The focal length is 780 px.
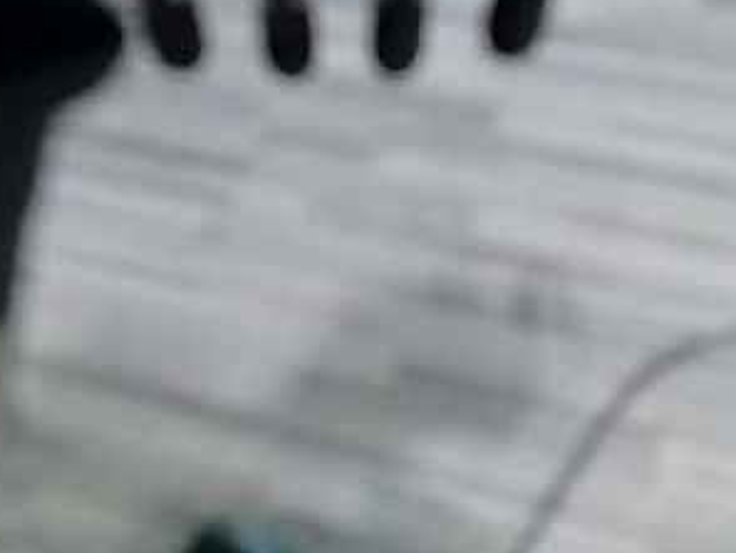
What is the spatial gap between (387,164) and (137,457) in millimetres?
332

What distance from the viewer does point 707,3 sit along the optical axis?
2.467ft

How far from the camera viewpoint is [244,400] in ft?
2.156

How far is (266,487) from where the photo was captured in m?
0.630

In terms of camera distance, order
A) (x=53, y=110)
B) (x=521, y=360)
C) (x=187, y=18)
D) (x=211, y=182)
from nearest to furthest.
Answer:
(x=53, y=110) → (x=187, y=18) → (x=521, y=360) → (x=211, y=182)

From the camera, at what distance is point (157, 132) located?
764 mm

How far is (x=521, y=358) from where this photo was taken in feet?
2.120

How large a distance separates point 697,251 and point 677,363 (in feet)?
0.328

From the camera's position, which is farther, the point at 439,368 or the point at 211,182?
the point at 211,182

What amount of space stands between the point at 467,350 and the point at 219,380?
208 millimetres

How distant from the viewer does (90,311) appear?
70.1cm

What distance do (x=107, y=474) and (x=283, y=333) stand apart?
0.178 m

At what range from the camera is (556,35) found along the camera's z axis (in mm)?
758

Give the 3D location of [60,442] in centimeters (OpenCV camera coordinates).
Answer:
(-25.3, 13.5, 66.0)

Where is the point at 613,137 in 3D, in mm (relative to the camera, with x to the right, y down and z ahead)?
(225, -128, 710)

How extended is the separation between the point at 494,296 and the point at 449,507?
0.173 m

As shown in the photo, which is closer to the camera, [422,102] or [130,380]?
[130,380]

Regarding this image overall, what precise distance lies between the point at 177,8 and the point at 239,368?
0.496 meters

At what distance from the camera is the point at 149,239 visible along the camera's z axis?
721mm

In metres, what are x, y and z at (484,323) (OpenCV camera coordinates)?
(0.097, 0.038, 0.660)

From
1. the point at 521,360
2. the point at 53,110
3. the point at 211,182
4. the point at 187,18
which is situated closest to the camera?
the point at 53,110

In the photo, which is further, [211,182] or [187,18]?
[211,182]

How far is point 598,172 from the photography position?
0.699 m
